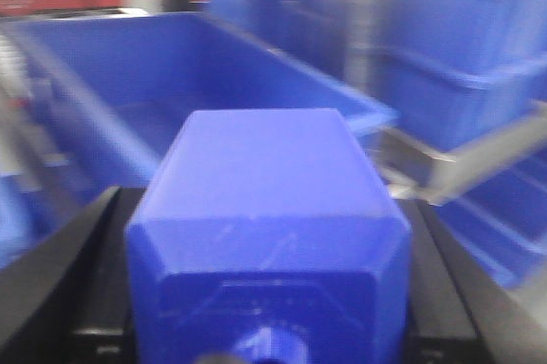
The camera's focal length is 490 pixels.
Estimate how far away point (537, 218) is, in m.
1.565
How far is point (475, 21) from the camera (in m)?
0.787
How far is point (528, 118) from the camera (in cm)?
104.3
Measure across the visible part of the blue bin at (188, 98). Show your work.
Actual size ≈ 46.0 cm
Opposite edges: (32, 108), (351, 89)
Size in the image = √((351 - 32)² + (108 - 89)²) = 320 px
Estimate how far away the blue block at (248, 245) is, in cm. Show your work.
Actual size ≈ 4.2 cm
Opposite edges: (128, 245), (409, 245)
Size in the image = 409 - 128 = 281 px
Depth = focal length · actual size / size in the image = 490 · 4.2 / 281 = 7.3 cm
